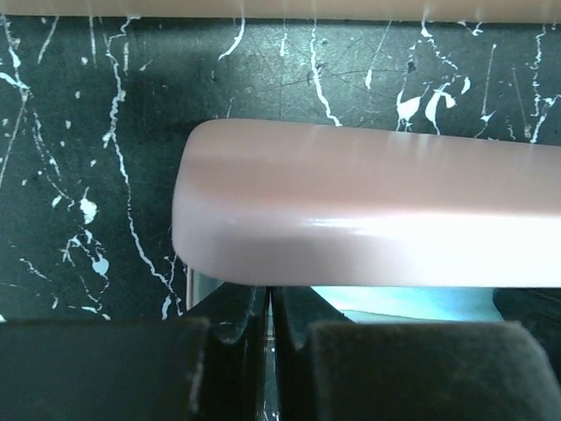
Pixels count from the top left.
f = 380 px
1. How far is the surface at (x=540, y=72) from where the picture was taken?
15.0 centimetres.
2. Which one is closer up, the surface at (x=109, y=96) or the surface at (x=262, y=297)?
The surface at (x=262, y=297).
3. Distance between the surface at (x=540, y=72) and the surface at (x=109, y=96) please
16.2 centimetres.
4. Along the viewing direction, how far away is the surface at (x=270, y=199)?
8.4 centimetres.
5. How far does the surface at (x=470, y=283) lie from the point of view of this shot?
8.9 centimetres.
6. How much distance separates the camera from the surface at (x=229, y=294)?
9.4 centimetres.
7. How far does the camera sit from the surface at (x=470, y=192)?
9.5 centimetres.
